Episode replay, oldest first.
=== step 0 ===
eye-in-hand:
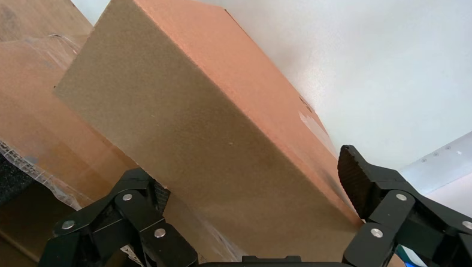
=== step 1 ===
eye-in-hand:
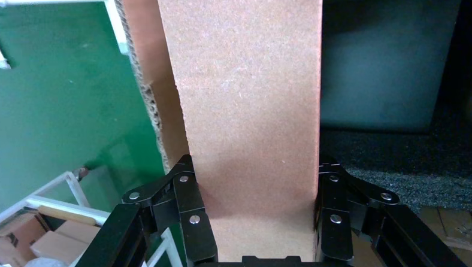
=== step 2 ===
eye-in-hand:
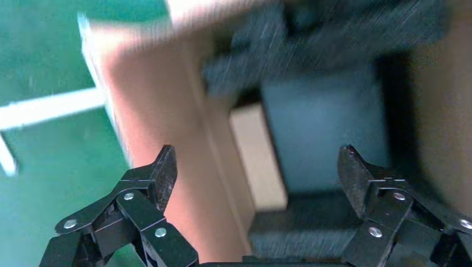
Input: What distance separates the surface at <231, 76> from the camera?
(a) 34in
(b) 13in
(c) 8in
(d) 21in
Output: b
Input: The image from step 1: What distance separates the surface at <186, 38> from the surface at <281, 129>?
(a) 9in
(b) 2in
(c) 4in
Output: b
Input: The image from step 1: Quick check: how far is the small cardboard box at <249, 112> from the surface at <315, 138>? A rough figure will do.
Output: 1in
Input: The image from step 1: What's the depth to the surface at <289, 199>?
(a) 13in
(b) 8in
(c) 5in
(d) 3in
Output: c
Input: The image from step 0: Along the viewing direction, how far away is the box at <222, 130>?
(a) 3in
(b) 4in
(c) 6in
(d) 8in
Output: b
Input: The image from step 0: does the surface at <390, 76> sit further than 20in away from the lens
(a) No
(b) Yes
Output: a
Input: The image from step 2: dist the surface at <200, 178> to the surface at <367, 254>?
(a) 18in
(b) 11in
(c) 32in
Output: b
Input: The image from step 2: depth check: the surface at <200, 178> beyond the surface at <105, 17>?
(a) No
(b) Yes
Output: a
